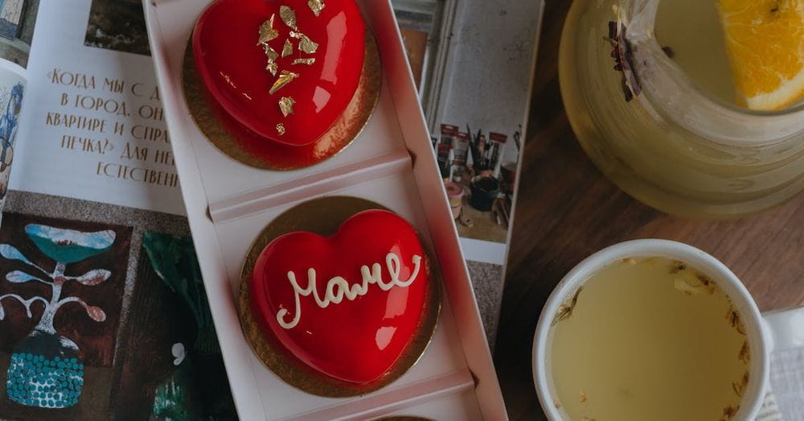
Can you estimate how long the white icing lettering located at (344, 288) is?
1. 1.9 cm
2. 6.0 cm
3. 10.7 cm
4. 3.4 cm
Answer: 2
I want to know how far the white icing lettering located at (344, 288) is from the camera.
1. 11.6 cm
2. 85.0 cm
3. 43.8 cm
4. 22.6 cm
Answer: 3
Could a parallel gripper set to 10 cm close around the red mirror glaze cake located at (344, 297)?
1. No
2. Yes
Answer: 2
